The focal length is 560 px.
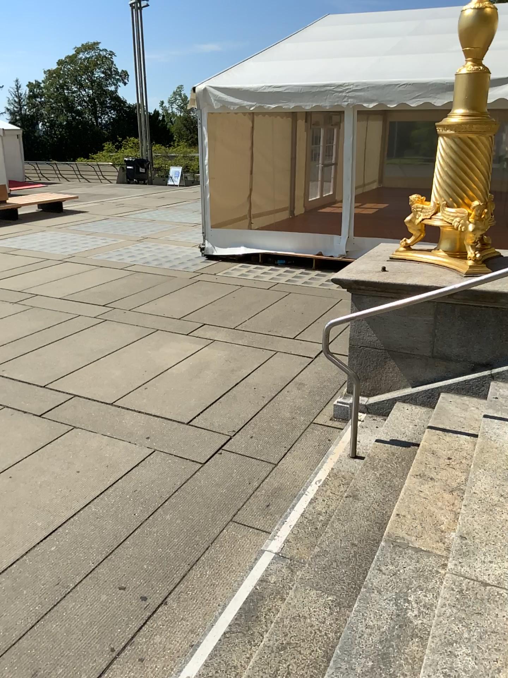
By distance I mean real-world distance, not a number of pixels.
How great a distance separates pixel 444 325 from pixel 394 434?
32.8 inches

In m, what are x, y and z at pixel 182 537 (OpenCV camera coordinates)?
(-0.39, 1.14, 3.10)

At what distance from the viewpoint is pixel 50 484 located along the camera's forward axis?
355 centimetres

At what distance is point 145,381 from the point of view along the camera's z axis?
4.91 metres

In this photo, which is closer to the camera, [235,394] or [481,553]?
[481,553]

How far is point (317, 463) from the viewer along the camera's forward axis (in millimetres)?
3738

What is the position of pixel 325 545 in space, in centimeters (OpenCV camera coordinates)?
(35, 104, 272)

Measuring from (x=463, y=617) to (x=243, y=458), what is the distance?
2.09m

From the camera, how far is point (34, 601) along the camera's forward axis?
268 centimetres

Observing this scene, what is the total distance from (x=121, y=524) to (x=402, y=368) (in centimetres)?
220

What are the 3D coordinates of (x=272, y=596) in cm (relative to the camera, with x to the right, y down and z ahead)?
(9, 118, 252)

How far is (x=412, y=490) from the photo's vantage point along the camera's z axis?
114 inches

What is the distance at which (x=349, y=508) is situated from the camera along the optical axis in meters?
2.91

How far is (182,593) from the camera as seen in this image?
2717mm

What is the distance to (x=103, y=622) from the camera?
8.41 feet

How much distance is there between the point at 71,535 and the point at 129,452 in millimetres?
878

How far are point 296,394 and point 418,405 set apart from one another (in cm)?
110

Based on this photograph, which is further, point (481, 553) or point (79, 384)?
point (79, 384)

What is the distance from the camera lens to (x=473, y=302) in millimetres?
3732

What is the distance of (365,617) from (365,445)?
1.71m
